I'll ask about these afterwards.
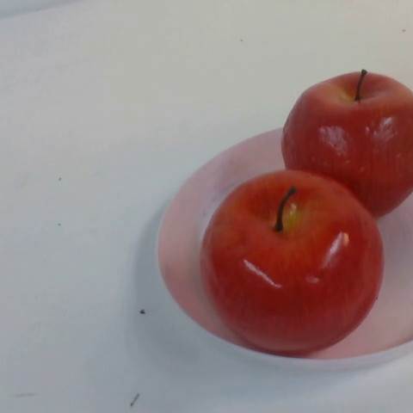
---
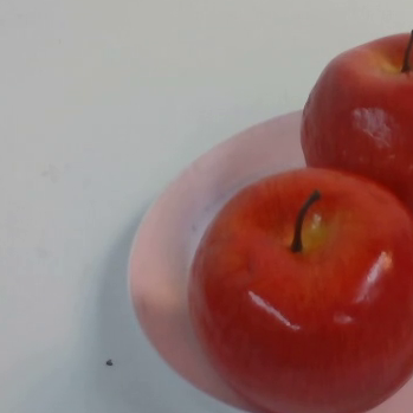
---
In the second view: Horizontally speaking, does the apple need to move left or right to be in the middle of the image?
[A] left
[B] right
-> [A] left
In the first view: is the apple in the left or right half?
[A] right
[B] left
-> [A] right
